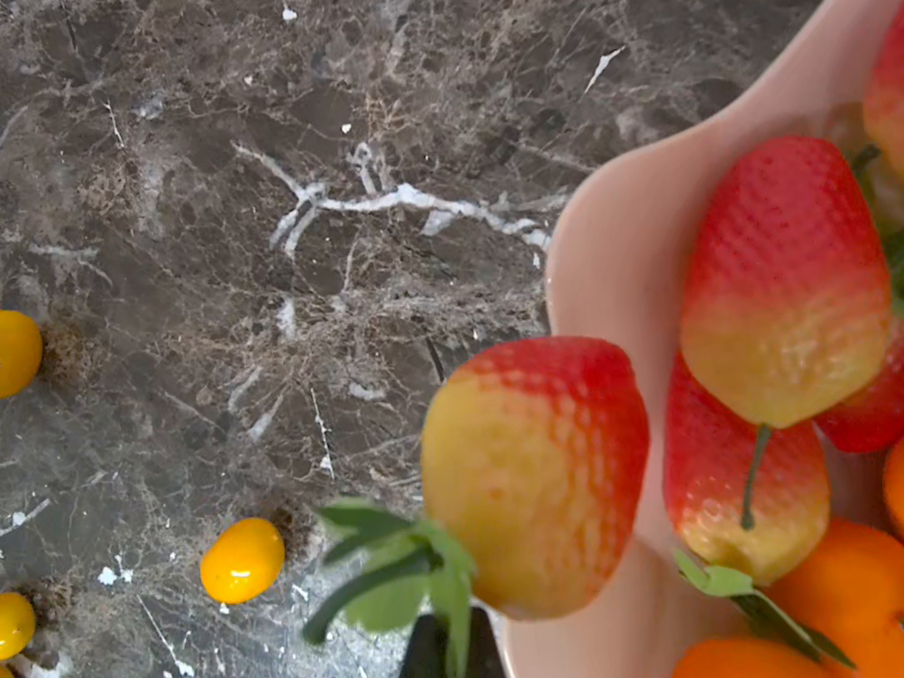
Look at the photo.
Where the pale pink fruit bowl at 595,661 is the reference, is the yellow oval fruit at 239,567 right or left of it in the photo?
left

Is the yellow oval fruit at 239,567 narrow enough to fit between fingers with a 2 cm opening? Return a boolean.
false

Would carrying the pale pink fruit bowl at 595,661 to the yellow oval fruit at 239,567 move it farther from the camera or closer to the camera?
farther

